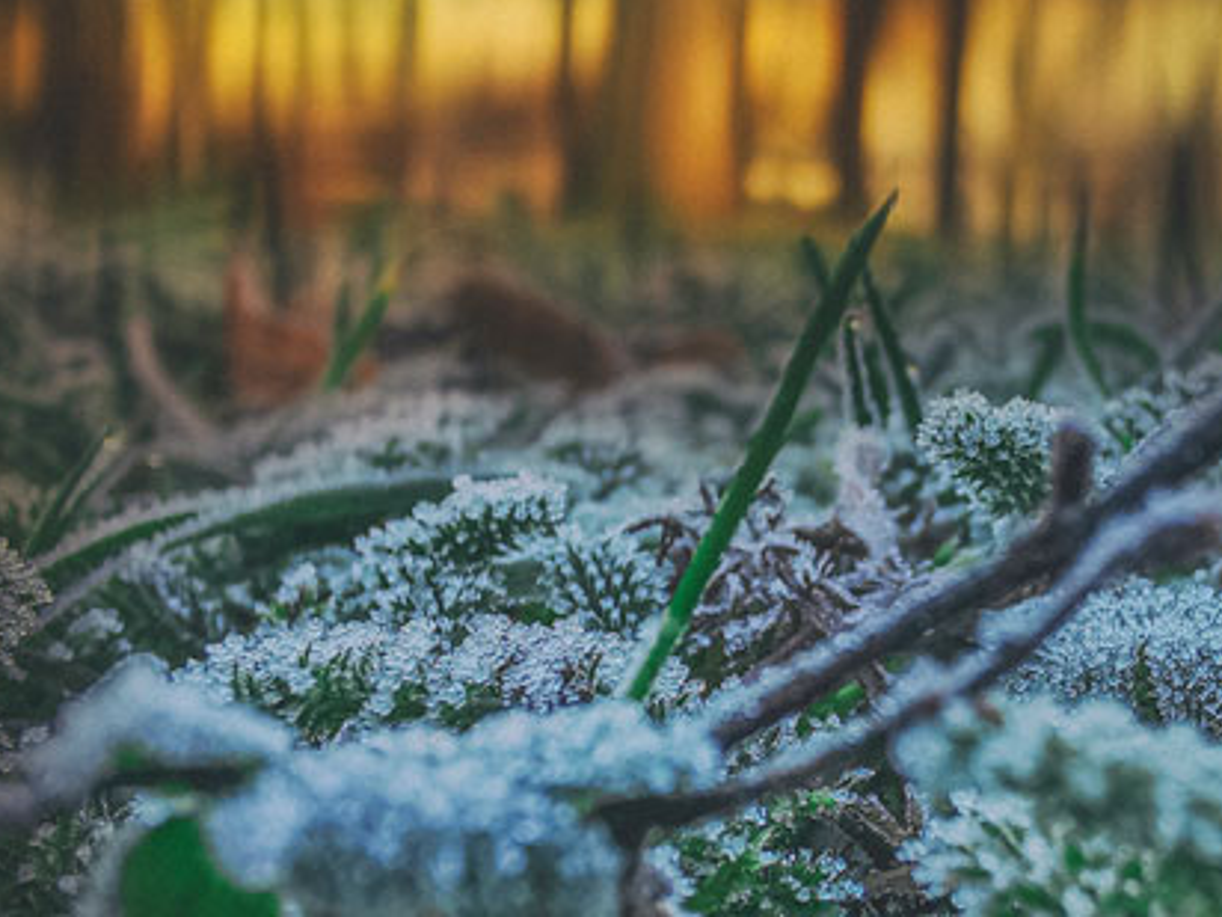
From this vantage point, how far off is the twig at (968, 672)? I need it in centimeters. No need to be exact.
20 centimeters

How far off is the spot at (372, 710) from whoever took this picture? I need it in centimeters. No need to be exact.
23 centimeters

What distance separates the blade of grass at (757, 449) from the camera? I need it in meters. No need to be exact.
0.24 meters

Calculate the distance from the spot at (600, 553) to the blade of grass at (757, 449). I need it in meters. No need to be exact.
0.04 meters

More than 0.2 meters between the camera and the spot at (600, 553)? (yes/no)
yes

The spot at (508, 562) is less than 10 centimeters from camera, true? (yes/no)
no

